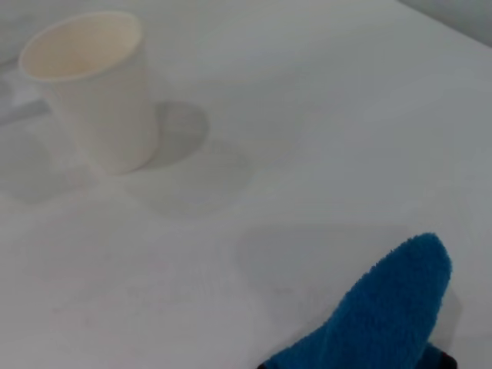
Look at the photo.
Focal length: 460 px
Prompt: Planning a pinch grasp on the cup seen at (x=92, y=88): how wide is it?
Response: Roughly 6.0 centimetres.

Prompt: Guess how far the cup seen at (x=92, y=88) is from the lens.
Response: Roughly 26.1 centimetres.

